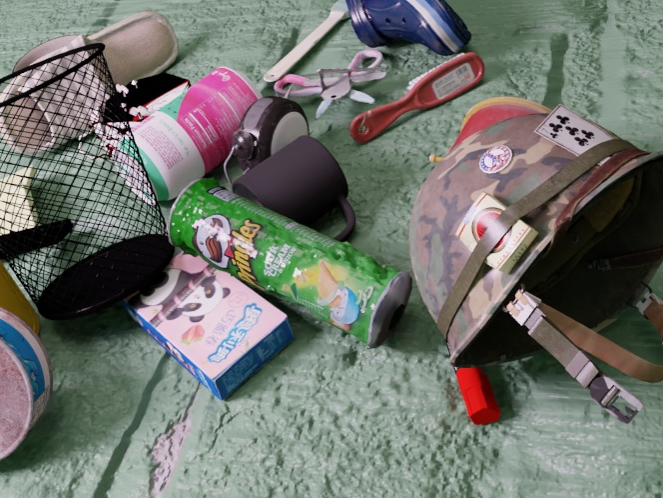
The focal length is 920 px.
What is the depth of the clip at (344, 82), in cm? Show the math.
Edges: (291, 94), (386, 71)
Physical span across the line of sight ≈ 10.9 cm
Span in pixels = √((386 − 291)² + (94 − 71)²) = 98 px
Distance = focal length × physical span ÷ span in pixels = 920 × 10.9 ÷ 98 = 102.3 cm
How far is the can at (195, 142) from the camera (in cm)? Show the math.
Edges: (142, 160), (260, 95)
Physical span across the line of sight ≈ 14.9 cm
Span in pixels = √((260 − 142)² + (160 − 95)²) = 135 px
Distance = focal length × physical span ÷ span in pixels = 920 × 14.9 ÷ 135 = 101.5 cm
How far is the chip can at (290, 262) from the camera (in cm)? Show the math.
Edges: (174, 203), (401, 316)
Physical span across the line of sight ≈ 22.4 cm
Span in pixels = √((401 − 174)² + (316 − 203)²) = 254 px
Distance = focal length × physical span ÷ span in pixels = 920 × 22.4 ÷ 254 = 81.1 cm
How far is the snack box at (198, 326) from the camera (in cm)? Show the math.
Edges: (166, 267), (266, 362)
Physical span across the line of sight ≈ 12.5 cm
Span in pixels = √((266 − 166)² + (362 − 267)²) = 138 px
Distance = focal length × physical span ÷ span in pixels = 920 × 12.5 ÷ 138 = 83.3 cm
